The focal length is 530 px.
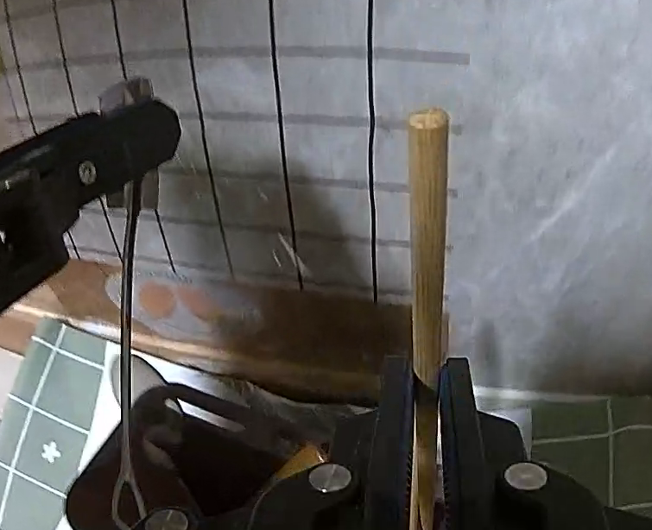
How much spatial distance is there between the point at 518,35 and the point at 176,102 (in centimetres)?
15.4

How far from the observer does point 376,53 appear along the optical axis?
0.194m

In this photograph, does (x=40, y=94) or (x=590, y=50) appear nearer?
(x=590, y=50)

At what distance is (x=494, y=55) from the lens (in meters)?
0.181

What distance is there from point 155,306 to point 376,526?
0.289m

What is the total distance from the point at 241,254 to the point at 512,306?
0.470 ft

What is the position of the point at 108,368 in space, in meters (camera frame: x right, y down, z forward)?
(-0.155, 0.072, 0.348)

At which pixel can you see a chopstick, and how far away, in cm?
(429,246), 9.1 cm

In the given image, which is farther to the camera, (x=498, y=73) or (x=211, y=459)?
(x=211, y=459)

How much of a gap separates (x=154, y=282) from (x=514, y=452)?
0.904 feet

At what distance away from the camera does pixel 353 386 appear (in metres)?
0.309

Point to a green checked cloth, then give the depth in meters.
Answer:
[41, 427], 0.331 meters

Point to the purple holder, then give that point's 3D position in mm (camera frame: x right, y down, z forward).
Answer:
[222, 470], at (-52, 97, 237)

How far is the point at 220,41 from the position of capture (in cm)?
20.9

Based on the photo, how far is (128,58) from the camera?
8.93 inches

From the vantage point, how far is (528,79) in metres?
0.182

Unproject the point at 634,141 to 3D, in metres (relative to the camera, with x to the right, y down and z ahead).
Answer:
(0.122, -0.049, 0.182)

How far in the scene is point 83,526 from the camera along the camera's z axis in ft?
0.653

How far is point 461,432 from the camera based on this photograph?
0.086 meters

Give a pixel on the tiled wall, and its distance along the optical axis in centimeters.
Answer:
(515, 39), 17.4 centimeters

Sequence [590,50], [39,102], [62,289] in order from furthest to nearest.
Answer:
[62,289], [39,102], [590,50]
